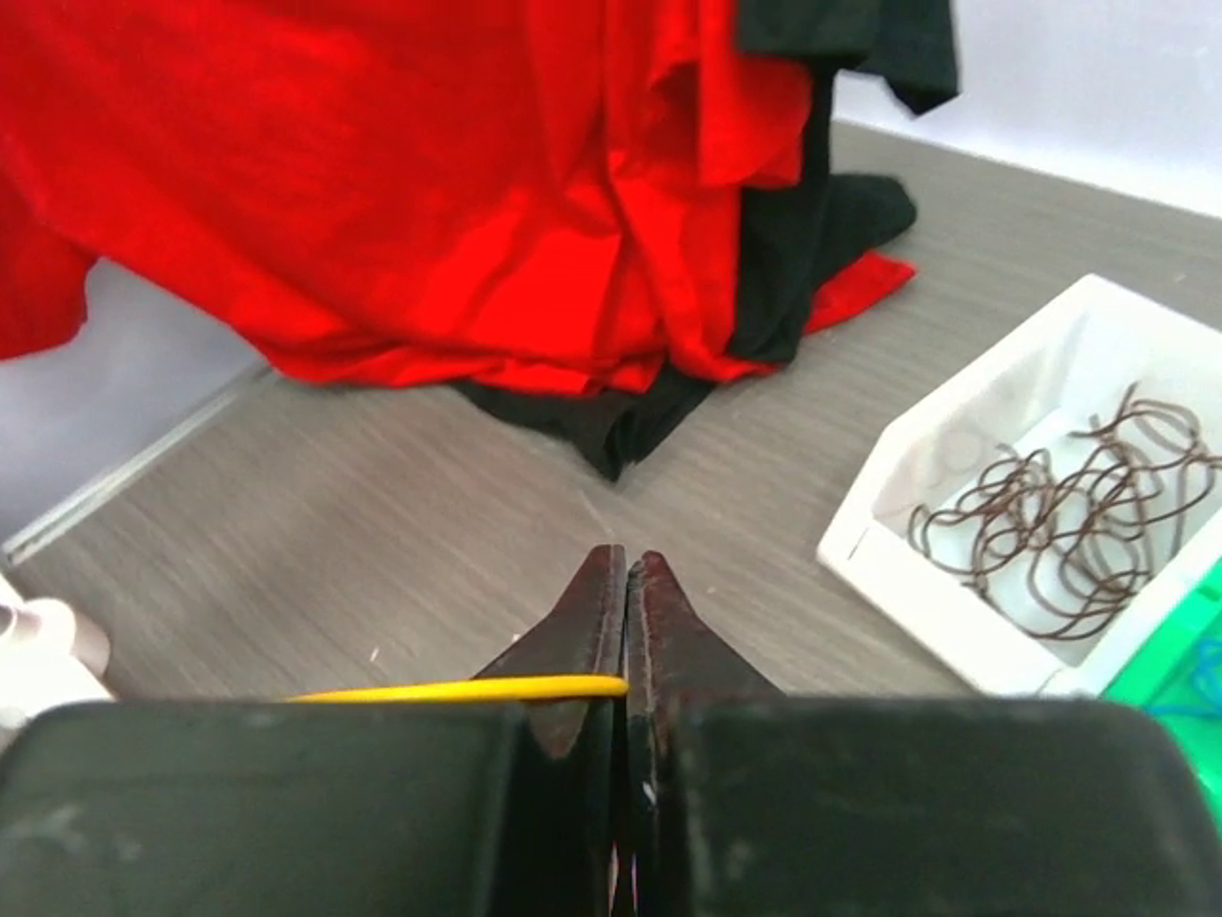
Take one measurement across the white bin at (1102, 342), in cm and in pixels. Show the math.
Real size ~ 12.2 cm
Opposite edges: (970, 366), (1199, 577)
Size in the image = sqrt((1199 - 970)**2 + (577 - 366)**2) = 311 px
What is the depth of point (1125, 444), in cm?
39.6
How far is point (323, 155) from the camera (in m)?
0.40
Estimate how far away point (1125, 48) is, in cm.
51.5
